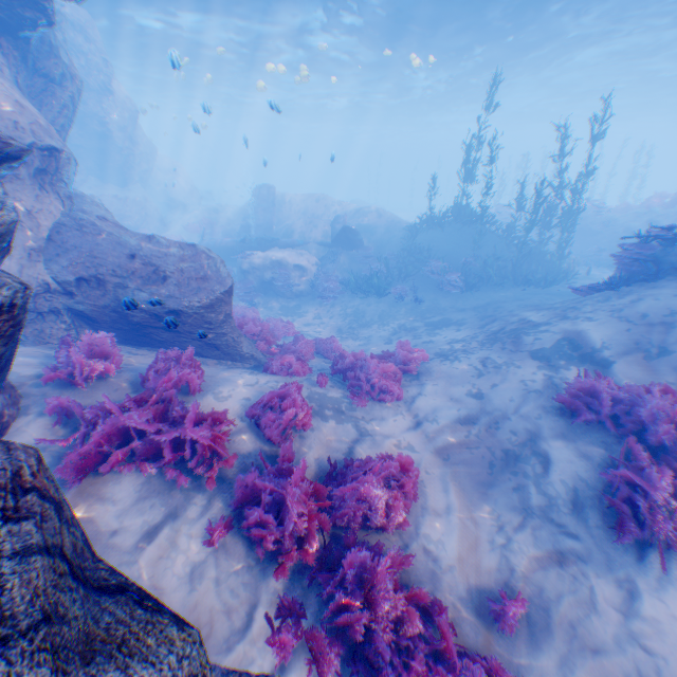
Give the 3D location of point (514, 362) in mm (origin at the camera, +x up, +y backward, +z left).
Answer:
(-566, -8055, -4191)

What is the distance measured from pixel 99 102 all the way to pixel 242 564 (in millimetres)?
27603

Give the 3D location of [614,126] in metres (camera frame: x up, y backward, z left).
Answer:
(34.54, -55.12, -44.88)

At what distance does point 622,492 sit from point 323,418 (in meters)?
4.69

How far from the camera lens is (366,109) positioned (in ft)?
147

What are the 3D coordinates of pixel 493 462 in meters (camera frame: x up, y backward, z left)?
(-2.17, -5.91, -2.70)

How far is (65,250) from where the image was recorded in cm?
762

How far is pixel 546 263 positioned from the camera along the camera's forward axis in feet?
54.8

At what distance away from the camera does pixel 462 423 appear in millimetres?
6828

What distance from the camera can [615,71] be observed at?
28.0 meters

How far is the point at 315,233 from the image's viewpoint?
65.7ft

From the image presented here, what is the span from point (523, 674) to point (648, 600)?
1.89 m

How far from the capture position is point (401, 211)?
52.1 meters

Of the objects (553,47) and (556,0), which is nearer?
(556,0)

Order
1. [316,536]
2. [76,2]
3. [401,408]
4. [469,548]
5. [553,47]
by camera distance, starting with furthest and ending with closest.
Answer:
[553,47] → [76,2] → [401,408] → [469,548] → [316,536]

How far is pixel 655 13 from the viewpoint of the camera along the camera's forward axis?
18.3 m

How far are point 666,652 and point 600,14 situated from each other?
27965mm

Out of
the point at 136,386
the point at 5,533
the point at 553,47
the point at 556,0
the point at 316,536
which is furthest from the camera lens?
the point at 553,47

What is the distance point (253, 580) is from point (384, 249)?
18.7 m

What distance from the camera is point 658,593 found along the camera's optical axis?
13.6 ft

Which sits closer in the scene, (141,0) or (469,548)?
(469,548)

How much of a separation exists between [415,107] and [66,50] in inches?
1652

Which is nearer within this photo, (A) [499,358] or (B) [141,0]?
(A) [499,358]
